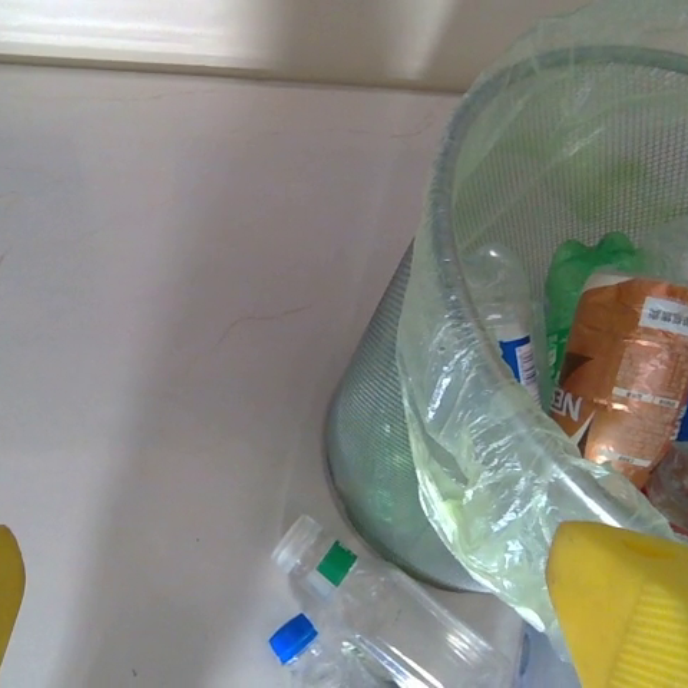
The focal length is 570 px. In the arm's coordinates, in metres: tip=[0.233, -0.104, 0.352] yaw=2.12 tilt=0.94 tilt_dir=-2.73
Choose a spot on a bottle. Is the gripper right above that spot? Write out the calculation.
Bottle: pixel (403, 634)
Spot straight below the gripper: (198, 615)
Error right in the image ≈ 0.132 m
Error up in the image ≈ -0.013 m
Image right, in the arm's axes = (cos(yaw), sin(yaw)) = (cos(2.12), sin(2.12)) = (-0.522, 0.853)
Image up, in the arm's axes = (-sin(yaw), cos(yaw)) = (-0.853, -0.522)
Move = error right * image right + error up * image up = 0.132 * (-0.522, 0.853) + (-0.013) * (-0.853, -0.522) = (-0.058, 0.119) m
Target = tip + move = (0.233, -0.104) + (-0.058, 0.119) = (0.175, 0.015) m
Distance to move = sqrt((-0.058)^2 + 0.119^2) = 0.132 m
Lined up (within 0.02 m)? 0.132 >= 0.02, so no
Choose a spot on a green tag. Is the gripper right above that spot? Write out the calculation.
Green tag: pixel (338, 559)
Spot straight below the gripper: (198, 615)
Error right in the image ≈ 0.092 m
Error up in the image ≈ 0.033 m
Image right, in the arm's axes = (cos(yaw), sin(yaw)) = (cos(2.12), sin(2.12)) = (-0.522, 0.853)
Image up, in the arm's axes = (-sin(yaw), cos(yaw)) = (-0.853, -0.522)
Move = error right * image right + error up * image up = 0.092 * (-0.522, 0.853) + 0.033 * (-0.853, -0.522) = (-0.076, 0.061) m
Target = tip + move = (0.233, -0.104) + (-0.076, 0.061) = (0.157, -0.043) m
Distance to move = sqrt((-0.076)^2 + 0.061^2) = 0.097 m
Lined up (within 0.02 m)? 0.097 >= 0.02, so no
